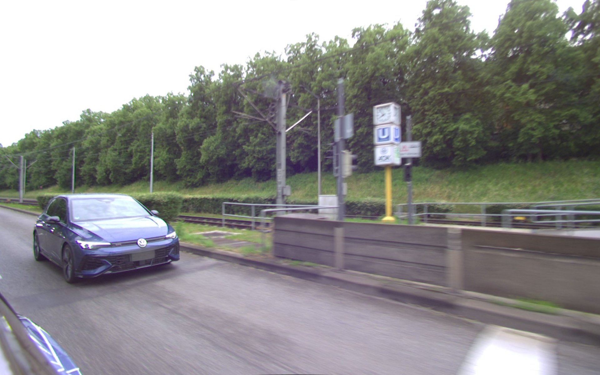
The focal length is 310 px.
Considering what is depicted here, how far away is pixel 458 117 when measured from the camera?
89.0 ft

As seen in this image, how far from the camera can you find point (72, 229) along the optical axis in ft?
18.8

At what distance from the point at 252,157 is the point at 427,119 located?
67.2 feet

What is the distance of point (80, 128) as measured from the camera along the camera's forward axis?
7190 centimetres

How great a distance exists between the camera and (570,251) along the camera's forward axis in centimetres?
326

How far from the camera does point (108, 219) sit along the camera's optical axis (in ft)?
20.5

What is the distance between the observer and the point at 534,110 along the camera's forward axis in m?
23.4

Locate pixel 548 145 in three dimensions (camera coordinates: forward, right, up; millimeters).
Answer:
(31711, 25762, 4021)

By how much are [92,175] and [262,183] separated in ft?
158

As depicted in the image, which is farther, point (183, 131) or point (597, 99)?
point (183, 131)

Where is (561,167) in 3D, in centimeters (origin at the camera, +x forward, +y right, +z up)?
(2362, 2017, 141)

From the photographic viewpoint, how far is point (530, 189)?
2235 cm

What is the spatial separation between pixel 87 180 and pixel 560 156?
259ft

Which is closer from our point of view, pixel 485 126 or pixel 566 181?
pixel 566 181

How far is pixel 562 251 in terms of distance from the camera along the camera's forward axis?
3288 millimetres

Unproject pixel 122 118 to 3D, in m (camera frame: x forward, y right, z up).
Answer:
(59.11, -32.76, 12.42)

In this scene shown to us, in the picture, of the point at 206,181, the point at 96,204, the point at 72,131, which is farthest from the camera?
the point at 72,131

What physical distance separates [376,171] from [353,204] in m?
14.0

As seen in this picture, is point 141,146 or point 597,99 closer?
point 597,99

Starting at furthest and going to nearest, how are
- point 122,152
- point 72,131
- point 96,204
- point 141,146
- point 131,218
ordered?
point 72,131 > point 122,152 > point 141,146 > point 96,204 > point 131,218

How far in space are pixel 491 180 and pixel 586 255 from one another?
25.1m

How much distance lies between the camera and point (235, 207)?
17.9 meters

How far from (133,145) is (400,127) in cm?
5403
